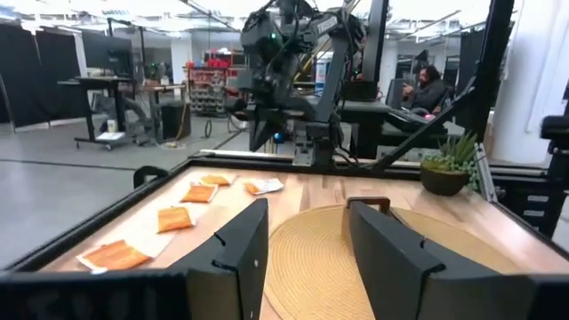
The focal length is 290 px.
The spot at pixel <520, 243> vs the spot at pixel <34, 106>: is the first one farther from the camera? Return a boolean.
False

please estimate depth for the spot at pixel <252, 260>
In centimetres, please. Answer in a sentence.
In camera coordinates, the spot at pixel <252, 260> has a depth of 7 centimeters.

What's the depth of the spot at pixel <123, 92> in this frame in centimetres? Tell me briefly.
The depth of the spot at pixel <123, 92> is 389 centimeters.

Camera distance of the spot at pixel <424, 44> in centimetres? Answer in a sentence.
Measured from the camera, the spot at pixel <424, 44> is 421 centimeters away.

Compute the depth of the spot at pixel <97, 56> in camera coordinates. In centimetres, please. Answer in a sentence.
The spot at pixel <97, 56> has a depth from the camera of 366 centimeters.

